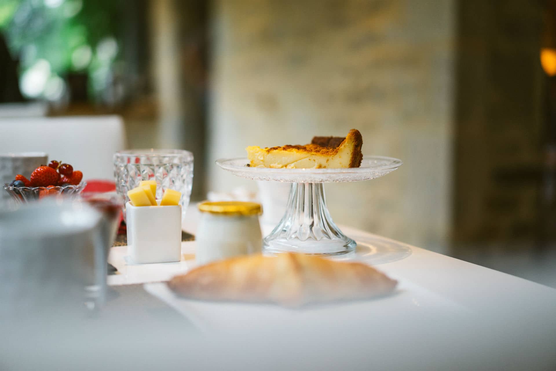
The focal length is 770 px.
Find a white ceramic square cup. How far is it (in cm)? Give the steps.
Pixel: (154, 233)
Endpoints: (146, 206), (162, 262)
Apparent span = √((162 − 146)² + (262 − 206)²) = 58 px
Actual span ≈ 6.3 cm
Depth = focal length × actual span / apparent span = 770 × 6.3 / 58 = 83.6 cm
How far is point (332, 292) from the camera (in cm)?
71.4
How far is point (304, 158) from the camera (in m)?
0.924
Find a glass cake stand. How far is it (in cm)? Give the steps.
Pixel: (309, 204)
Endpoints: (221, 167), (401, 162)
Apparent span = √((401 − 221)² + (167 − 162)²) = 180 px
Actual span ≈ 21.0 cm
Depth = focal length × actual span / apparent span = 770 × 21.0 / 180 = 89.8 cm
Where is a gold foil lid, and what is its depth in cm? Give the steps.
Pixel: (230, 208)
Endpoints: (198, 206), (262, 209)
Apparent span = √((262 − 198)² + (209 − 206)²) = 64 px
Actual span ≈ 6.4 cm
Depth = focal length × actual span / apparent span = 770 × 6.4 / 64 = 77.0 cm
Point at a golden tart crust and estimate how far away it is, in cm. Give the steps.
Pixel: (311, 153)
Endpoints: (249, 159), (360, 149)
Apparent span = √((360 − 249)² + (159 − 149)²) = 111 px
Actual span ≈ 13.3 cm
Depth = focal length × actual span / apparent span = 770 × 13.3 / 111 = 92.3 cm
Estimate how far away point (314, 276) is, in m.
0.710
